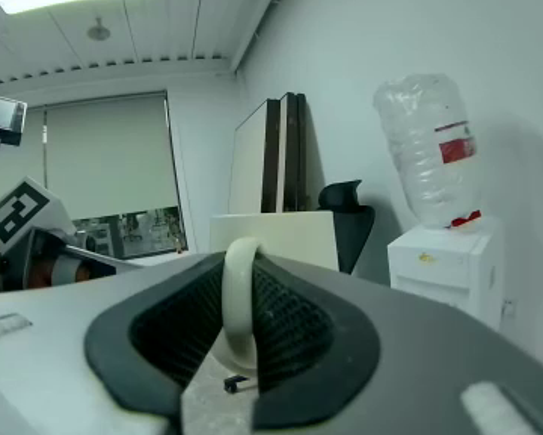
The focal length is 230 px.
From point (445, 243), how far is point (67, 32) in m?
3.013

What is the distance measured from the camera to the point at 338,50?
1.170m

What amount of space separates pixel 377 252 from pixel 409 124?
989mm

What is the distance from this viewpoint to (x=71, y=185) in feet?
6.869

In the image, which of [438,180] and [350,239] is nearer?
[438,180]

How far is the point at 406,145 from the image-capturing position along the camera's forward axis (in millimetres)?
632

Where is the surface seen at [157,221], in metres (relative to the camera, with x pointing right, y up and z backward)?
(-1.327, -0.098, -2.565)

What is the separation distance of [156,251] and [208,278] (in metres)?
2.866

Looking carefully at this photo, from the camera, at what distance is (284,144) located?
5.162 feet

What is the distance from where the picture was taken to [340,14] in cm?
103.4

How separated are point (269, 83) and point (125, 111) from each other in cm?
179.2

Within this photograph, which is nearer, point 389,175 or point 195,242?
point 389,175

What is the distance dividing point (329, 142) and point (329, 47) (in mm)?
658

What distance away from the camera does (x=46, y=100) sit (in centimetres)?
171.3

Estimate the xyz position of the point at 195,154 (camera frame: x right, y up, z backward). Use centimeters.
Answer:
(-88.1, 69.5, -248.2)

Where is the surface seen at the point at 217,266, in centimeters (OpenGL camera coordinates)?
(-2.3, -2.3, -10.4)

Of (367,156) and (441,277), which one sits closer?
(441,277)

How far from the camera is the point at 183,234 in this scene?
2683 millimetres

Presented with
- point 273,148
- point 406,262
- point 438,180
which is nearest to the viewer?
point 438,180

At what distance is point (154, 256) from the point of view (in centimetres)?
259.9

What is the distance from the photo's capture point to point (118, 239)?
95.09 inches

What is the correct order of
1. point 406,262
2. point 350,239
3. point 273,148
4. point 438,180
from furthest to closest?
point 273,148 → point 350,239 → point 406,262 → point 438,180

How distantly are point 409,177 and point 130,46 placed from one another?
109.07 inches
